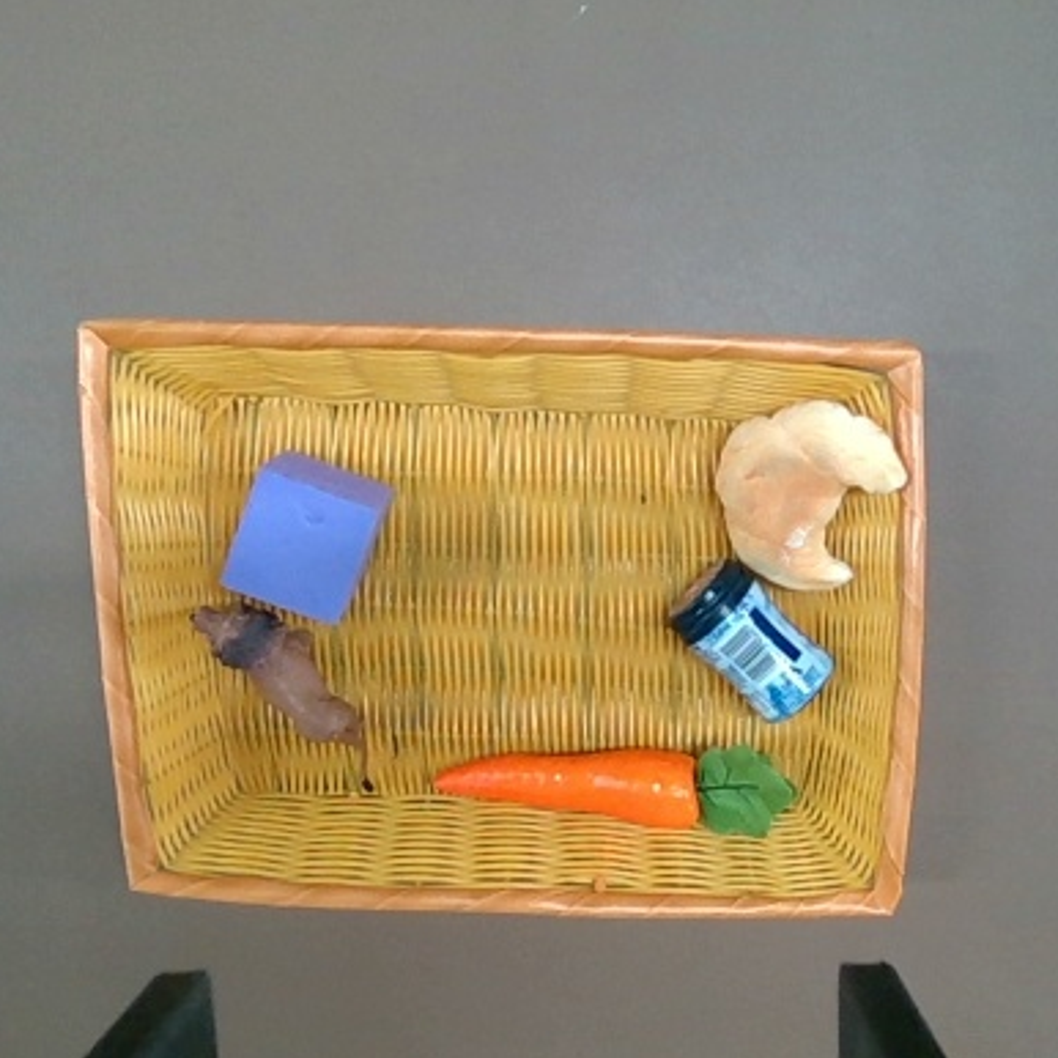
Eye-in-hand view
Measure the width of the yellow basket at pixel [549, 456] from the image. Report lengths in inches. 15.6 in
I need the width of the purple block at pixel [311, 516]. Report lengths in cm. 6.2 cm
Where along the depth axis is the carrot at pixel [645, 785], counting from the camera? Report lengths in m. 0.561 m
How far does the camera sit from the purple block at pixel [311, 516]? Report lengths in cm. 50.2 cm
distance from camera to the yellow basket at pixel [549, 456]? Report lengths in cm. 55.9 cm
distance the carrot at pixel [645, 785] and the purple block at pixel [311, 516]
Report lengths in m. 0.219 m
